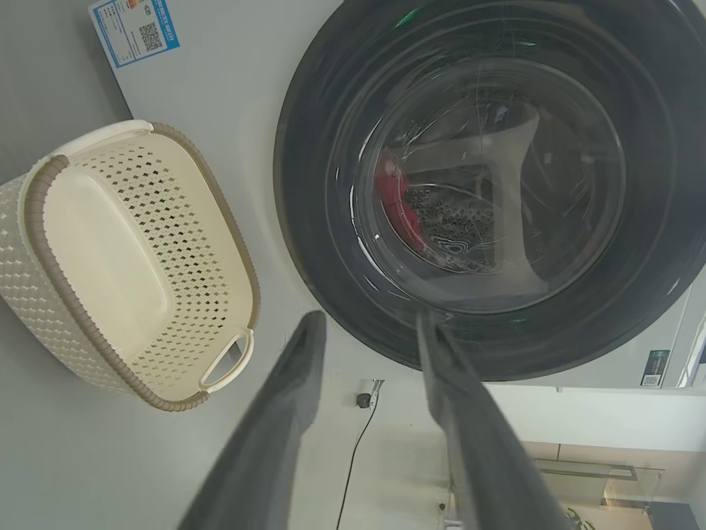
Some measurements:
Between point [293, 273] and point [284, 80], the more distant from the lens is point [293, 273].
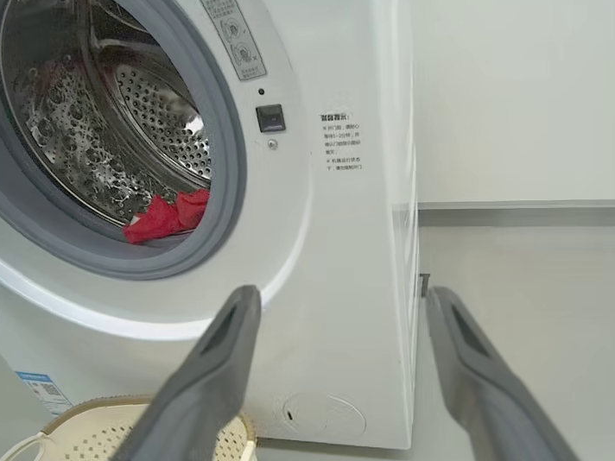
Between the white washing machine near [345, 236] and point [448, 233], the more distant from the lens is point [448, 233].
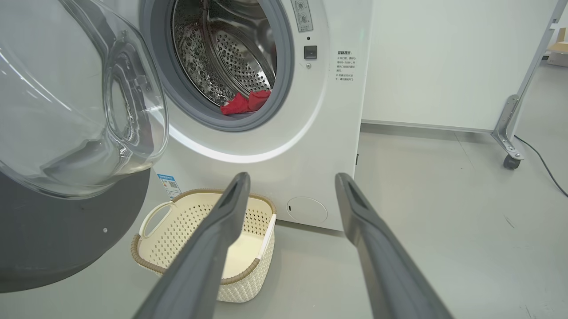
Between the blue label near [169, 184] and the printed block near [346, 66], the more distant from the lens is the blue label.
